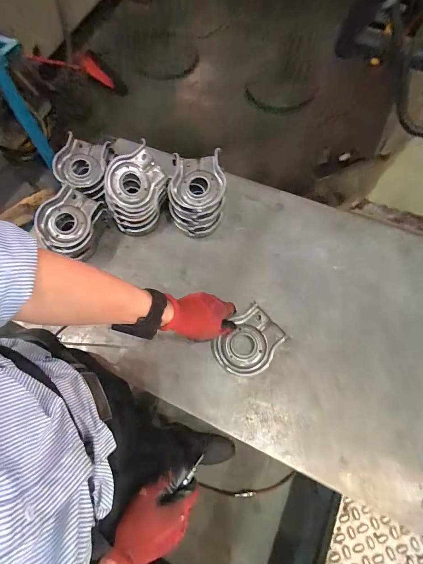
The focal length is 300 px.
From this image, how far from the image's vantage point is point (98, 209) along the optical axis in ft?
1.973

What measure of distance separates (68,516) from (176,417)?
975mm

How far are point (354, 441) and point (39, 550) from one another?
45.6 cm

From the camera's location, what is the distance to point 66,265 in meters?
0.322

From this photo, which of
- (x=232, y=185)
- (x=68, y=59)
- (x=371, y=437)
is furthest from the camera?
(x=68, y=59)

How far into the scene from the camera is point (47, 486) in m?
0.255

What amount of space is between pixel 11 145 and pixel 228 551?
2.148 meters

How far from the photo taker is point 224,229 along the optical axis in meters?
0.637

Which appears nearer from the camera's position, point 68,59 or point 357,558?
point 357,558

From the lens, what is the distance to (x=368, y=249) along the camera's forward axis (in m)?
0.605

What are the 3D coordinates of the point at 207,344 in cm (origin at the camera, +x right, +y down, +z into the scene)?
(-1.0, 11.5, 54.0)

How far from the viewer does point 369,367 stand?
1.778ft

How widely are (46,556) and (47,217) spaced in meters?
0.531

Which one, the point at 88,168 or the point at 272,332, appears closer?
the point at 272,332

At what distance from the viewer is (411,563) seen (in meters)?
0.783

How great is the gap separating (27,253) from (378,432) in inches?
22.39

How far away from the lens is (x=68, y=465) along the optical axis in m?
0.270

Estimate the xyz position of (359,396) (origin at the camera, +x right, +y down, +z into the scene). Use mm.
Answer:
(249, 197, 522)

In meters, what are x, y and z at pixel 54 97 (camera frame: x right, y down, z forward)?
(-1.057, -1.227, 1.940)

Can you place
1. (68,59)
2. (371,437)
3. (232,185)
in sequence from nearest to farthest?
(371,437) → (232,185) → (68,59)

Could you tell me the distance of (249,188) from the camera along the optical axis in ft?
2.381

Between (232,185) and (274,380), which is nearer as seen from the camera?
(274,380)

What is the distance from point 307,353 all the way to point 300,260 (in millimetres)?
186
